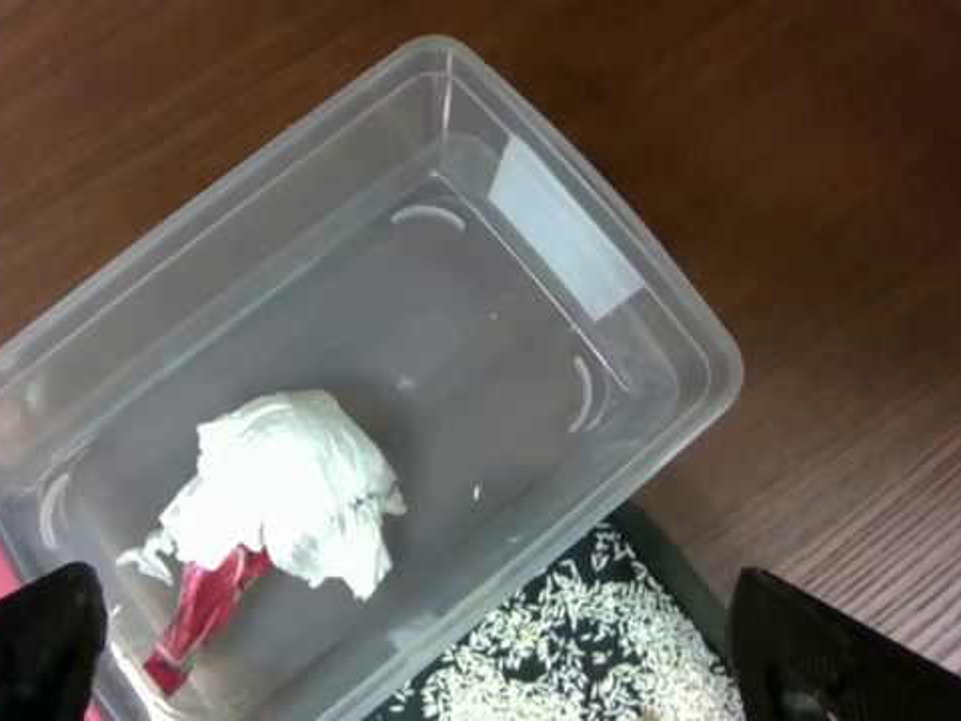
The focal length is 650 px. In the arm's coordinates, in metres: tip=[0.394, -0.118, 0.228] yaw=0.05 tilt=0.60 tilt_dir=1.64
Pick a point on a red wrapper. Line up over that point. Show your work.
Red wrapper: pixel (213, 589)
Spot straight below the gripper: (423, 508)
Gap right in the image ≈ -0.097 m
Gap up in the image ≈ -0.036 m
Image right, in the arm's axes = (cos(yaw), sin(yaw)) = (cos(0.05), sin(0.05)) = (0.999, 0.050)
Image up, in the arm's axes = (-sin(yaw), cos(yaw)) = (-0.050, 0.999)
Move = gap right * image right + gap up * image up = -0.097 * (0.999, 0.050) + (-0.036) * (-0.050, 0.999) = (-0.095, -0.041) m
Target = tip + move = (0.394, -0.118) + (-0.095, -0.041) = (0.299, -0.159) m
Length of the move = sqrt((-0.095)^2 + (-0.041)^2) = 0.103 m
Lined up before the move (within 0.02 m)? 0.103 >= 0.02, so no
